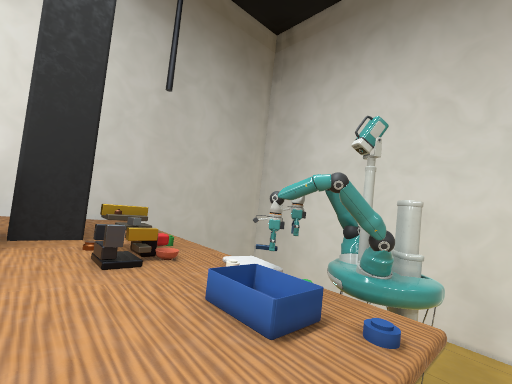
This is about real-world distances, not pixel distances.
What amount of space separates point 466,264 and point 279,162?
8.967 ft

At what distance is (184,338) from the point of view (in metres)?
0.597

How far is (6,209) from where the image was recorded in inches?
94.66

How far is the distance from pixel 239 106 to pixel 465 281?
11.848 feet

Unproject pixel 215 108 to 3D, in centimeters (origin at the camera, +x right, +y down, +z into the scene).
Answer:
(-60.7, -125.1, 390.7)

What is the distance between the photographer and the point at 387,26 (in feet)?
10.710

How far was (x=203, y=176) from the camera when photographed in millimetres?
3809

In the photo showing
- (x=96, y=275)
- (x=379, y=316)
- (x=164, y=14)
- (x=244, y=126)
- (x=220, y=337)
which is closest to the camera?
(x=220, y=337)

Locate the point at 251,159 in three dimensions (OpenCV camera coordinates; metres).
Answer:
(-0.076, -0.552, 4.434)

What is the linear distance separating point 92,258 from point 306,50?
4.265 metres

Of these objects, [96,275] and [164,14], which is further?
[164,14]

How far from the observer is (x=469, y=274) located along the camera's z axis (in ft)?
7.971

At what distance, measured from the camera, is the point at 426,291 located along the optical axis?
1.109 metres

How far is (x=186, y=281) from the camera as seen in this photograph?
100.5 centimetres

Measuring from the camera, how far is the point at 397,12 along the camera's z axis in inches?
125.71

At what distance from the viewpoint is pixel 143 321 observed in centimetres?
65.6

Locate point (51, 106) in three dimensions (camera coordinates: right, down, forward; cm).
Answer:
(-113.5, -47.4, 144.7)

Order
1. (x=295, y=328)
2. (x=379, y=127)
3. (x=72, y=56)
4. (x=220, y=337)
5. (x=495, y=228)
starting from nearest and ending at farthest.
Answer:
(x=220, y=337) → (x=295, y=328) → (x=379, y=127) → (x=72, y=56) → (x=495, y=228)

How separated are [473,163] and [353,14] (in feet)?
8.471

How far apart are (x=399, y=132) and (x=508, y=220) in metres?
1.313

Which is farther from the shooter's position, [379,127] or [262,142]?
[262,142]

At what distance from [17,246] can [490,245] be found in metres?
3.444
